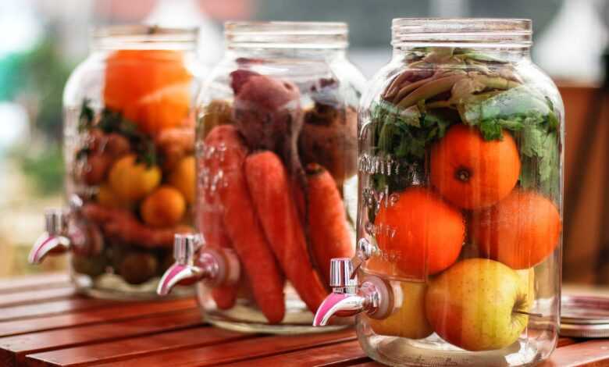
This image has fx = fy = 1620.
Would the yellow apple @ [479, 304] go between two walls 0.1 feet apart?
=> No
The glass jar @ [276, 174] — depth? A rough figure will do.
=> 4 feet
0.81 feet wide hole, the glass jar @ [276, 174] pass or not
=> Yes
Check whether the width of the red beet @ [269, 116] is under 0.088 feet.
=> No
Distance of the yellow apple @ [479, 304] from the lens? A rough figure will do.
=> 4 feet
